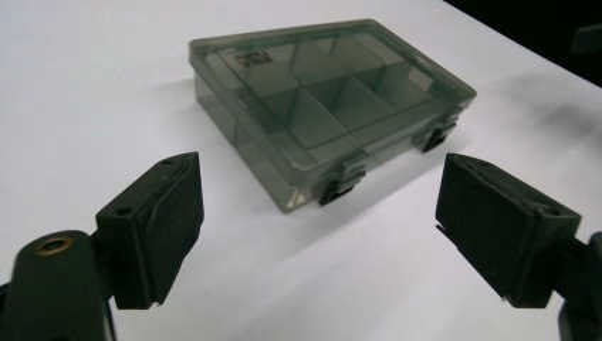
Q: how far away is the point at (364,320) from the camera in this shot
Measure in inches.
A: Approximately 6.3 inches
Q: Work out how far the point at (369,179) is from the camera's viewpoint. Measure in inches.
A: Approximately 9.0 inches
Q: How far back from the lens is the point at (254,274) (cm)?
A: Approximately 16.2 centimeters
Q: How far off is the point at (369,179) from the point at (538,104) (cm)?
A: Approximately 31.2 centimeters
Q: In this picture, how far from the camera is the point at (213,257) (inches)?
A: Approximately 6.4 inches
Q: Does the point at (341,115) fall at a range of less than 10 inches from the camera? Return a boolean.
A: True
